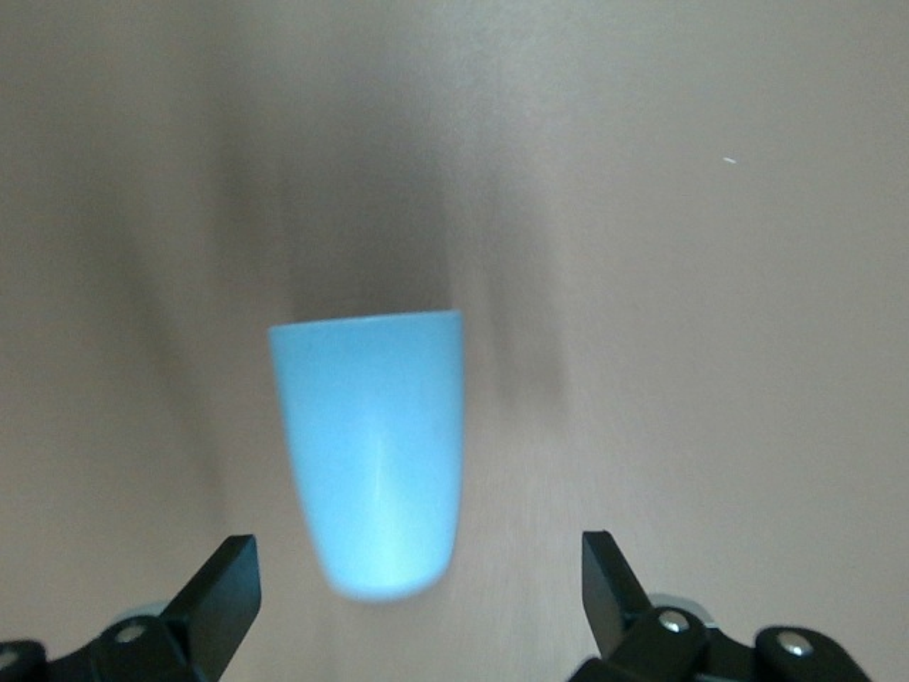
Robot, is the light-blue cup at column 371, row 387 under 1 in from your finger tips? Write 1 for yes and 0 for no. 0
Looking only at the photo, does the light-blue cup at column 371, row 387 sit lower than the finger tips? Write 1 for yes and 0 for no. 0
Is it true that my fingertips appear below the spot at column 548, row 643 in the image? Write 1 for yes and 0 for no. 0
